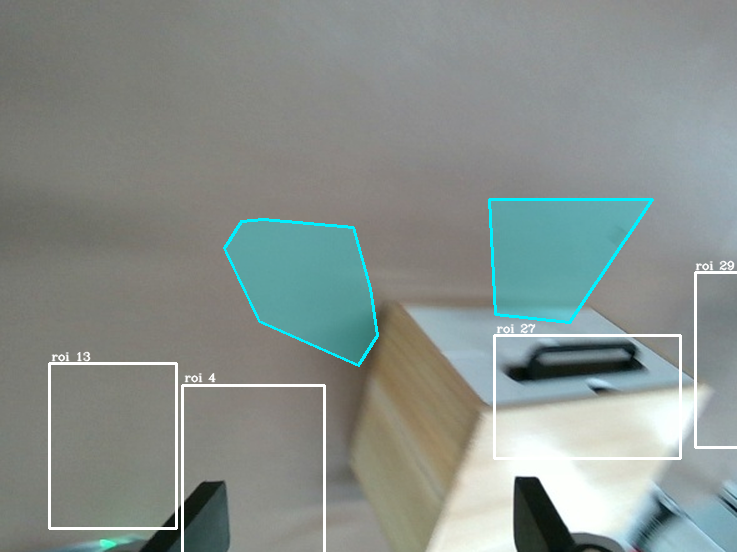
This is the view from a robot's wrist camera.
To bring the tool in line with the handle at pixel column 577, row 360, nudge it right.
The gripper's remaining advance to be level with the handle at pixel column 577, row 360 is 354 mm.
